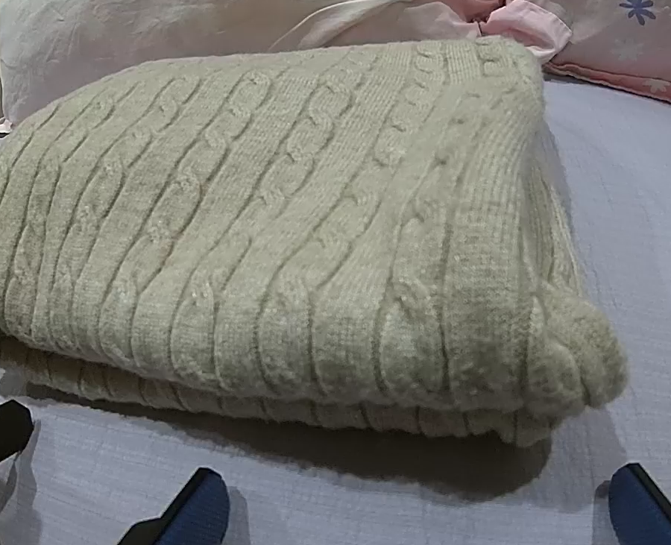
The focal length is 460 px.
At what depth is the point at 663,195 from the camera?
170 millimetres

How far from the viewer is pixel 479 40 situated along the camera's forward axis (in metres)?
0.16

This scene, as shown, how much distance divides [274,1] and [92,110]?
177 millimetres

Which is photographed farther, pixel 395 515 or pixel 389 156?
pixel 389 156

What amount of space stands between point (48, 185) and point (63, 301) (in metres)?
0.05

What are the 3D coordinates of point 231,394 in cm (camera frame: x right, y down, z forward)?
(-2.4, 2.7, 10.0)

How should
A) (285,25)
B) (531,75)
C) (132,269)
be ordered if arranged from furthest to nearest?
(285,25)
(531,75)
(132,269)

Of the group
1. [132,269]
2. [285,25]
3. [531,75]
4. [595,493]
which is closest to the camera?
[595,493]

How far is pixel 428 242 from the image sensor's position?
0.284 feet

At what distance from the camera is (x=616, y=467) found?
89mm

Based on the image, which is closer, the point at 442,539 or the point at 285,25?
the point at 442,539

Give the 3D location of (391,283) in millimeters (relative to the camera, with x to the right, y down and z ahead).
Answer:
(10, 2, 86)

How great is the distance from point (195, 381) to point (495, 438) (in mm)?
73

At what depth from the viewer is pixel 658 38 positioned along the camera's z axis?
0.743ft

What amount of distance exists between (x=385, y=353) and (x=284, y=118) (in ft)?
0.30

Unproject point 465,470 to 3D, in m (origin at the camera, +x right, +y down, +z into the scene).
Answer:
(0.030, 0.046, 0.098)

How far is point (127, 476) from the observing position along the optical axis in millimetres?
109

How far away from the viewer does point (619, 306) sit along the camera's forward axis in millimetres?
125

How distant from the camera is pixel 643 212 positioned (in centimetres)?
16.1

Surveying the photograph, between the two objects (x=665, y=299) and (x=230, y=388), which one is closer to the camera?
(x=230, y=388)

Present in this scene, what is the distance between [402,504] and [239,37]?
31.7 centimetres

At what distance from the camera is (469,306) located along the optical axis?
7.5 centimetres
